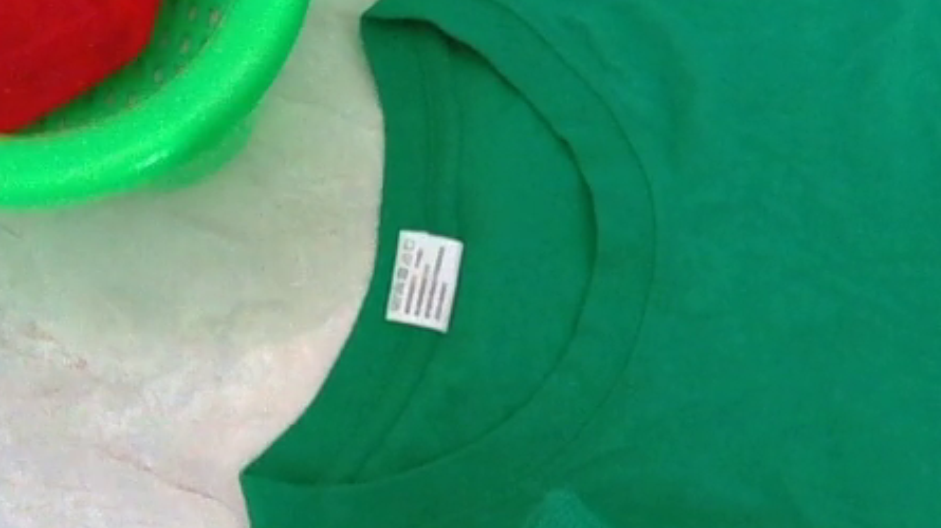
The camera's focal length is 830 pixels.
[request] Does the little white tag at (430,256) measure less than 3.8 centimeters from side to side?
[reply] yes
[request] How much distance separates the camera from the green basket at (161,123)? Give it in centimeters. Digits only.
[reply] 17.9
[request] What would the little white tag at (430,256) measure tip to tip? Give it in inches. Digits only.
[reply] 1.2
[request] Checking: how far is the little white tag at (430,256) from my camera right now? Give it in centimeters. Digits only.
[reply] 27.4
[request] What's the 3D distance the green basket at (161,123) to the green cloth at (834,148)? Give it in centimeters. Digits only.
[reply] 22.0
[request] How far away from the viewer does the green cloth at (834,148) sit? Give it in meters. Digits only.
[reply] 0.297
